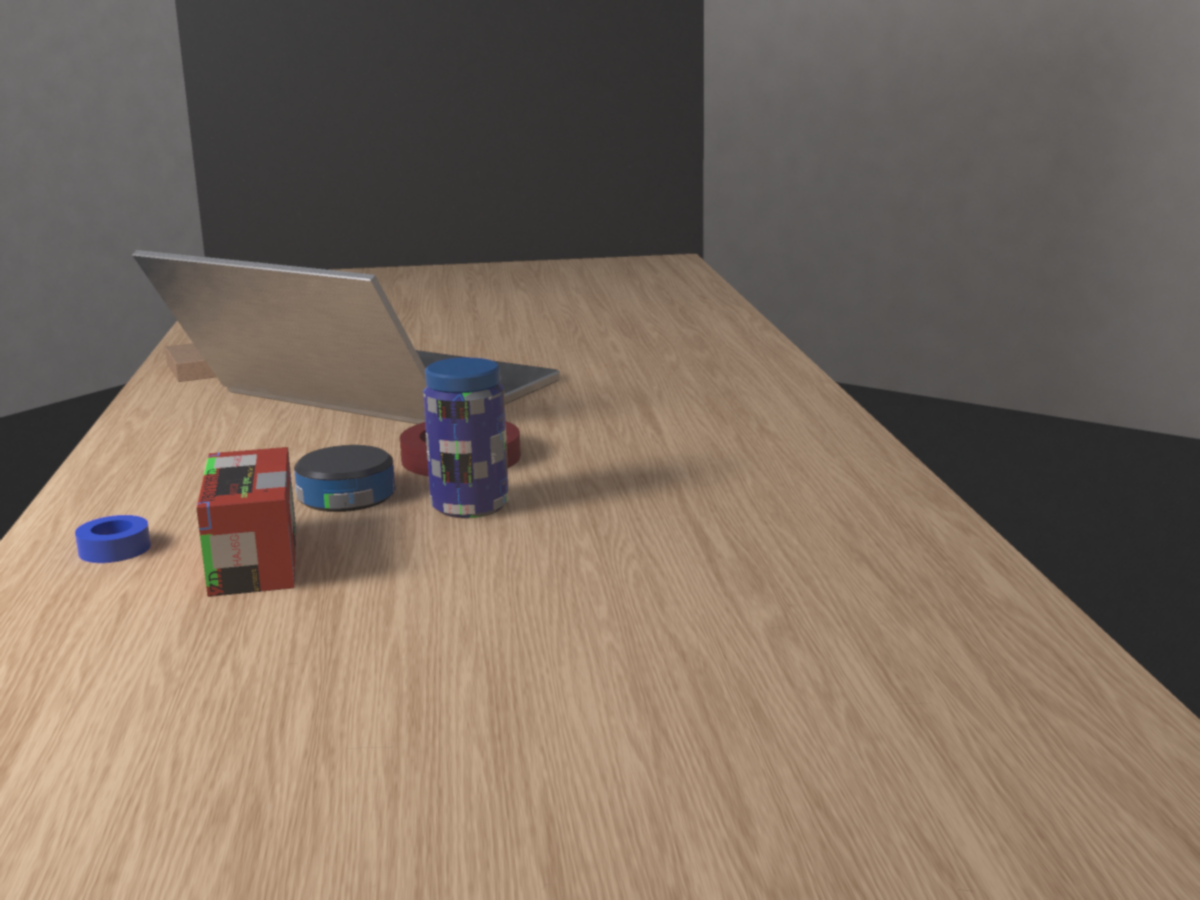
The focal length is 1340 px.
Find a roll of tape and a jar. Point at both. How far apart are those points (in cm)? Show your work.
Roll of tape: pixel (113, 539), depth: about 103.9 cm
Jar: pixel (466, 437), depth: about 108.9 cm
Difference in the image plane: about 28.0 cm
Depth difference = 108.9 - 103.9 = 5.0 cm
Straight-line distance = sqrt(difference in the image plane^2 + depth difference^2) = sqrt(28.0^2 + 5.0^2) = 28.4 cm
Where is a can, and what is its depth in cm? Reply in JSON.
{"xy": [344, 478], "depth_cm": 112.5}
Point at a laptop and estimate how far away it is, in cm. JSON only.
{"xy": [306, 335], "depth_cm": 133.6}
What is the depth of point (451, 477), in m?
1.101
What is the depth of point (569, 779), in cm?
73.8
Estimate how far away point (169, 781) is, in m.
0.745
